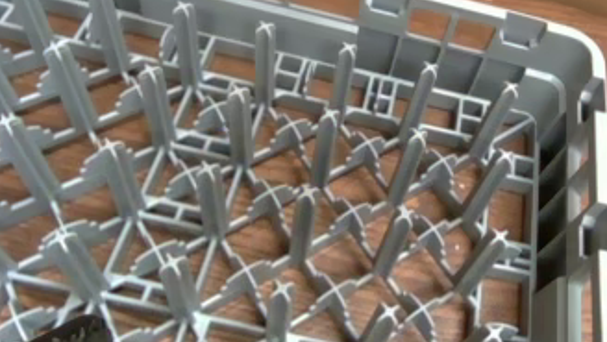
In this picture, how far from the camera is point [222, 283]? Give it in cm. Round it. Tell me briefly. From where the picture was taken, point [222, 283] is about 38 cm away.
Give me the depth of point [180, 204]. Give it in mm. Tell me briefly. Seen from the camera, point [180, 204] lies at a depth of 401 mm.
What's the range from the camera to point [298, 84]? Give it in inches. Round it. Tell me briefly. Point [298, 84] lies at roughly 18 in from the camera.
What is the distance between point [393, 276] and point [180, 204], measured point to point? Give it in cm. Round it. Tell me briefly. As the crow flies, point [393, 276] to point [180, 204] is 14 cm.
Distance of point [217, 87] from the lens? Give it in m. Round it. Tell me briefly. The camera sees point [217, 87] at a depth of 0.45 m.
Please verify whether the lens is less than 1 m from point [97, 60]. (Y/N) Y
